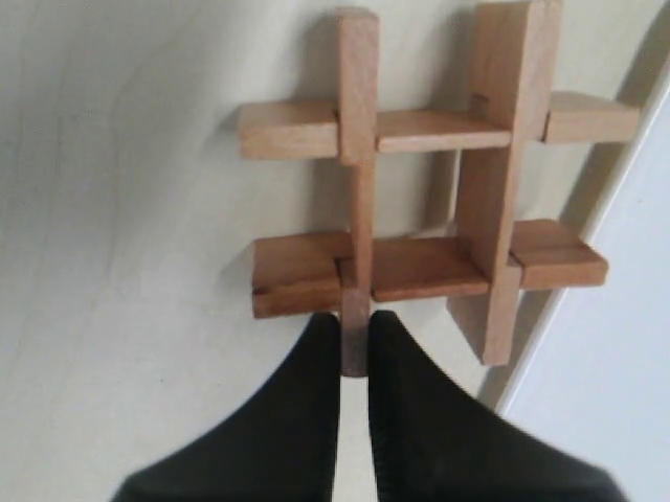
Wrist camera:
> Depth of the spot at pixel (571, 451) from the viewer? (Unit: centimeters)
18.0
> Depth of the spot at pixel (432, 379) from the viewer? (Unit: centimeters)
8.5
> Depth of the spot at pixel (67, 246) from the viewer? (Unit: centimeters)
11.4
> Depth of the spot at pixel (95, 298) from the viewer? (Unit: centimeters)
12.0
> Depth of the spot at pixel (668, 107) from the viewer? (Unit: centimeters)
13.6
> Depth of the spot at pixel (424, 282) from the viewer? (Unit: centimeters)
11.4
